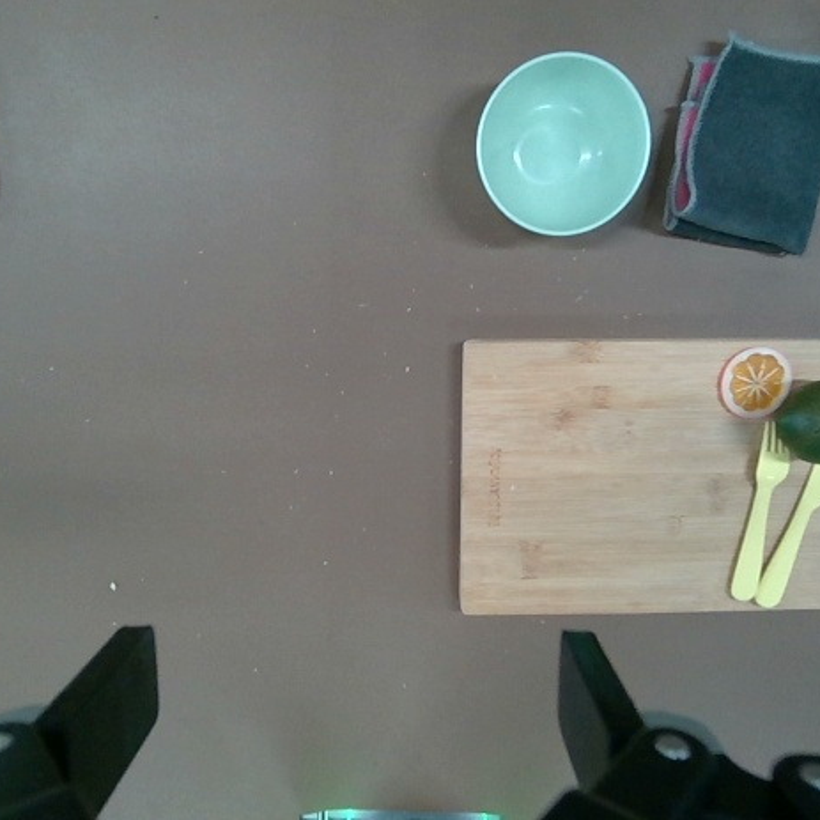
Quick check: fingertips to the cutting board at (608, 464), along the approach axis, how far, in centimetres?
Answer:
39.6cm.
Looking at this frame, how far are the fingertips from the green bowl at (565, 124), in centimetres?
Answer:
44.3cm.
can u tell if the cutting board at (608, 464) is left or right of gripper
Answer:
Right.
